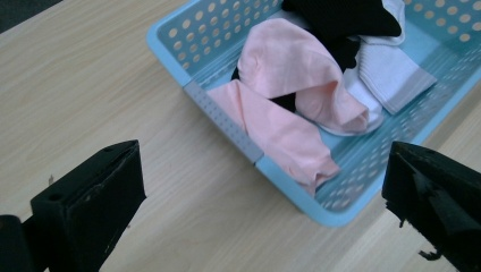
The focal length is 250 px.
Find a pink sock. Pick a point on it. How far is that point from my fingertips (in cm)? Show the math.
Where the fingertips would meet: at (261, 152), depth: about 11.4 cm
Pink sock: at (284, 133), depth: about 24.5 cm
Ahead = object depth - fingertip depth = 24.5 - 11.4 = 13.1 cm
Right of the fingertips: about 3.4 cm
Down from the fingertips: about -1.0 cm
Total distance = sqrt(ahead^2 + right^2 + down^2) = sqrt(13.1^2 + 3.4^2 + (-1.0)^2) = 13.6 cm
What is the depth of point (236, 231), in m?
0.228
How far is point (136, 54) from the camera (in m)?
0.297
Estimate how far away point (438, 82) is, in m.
0.261
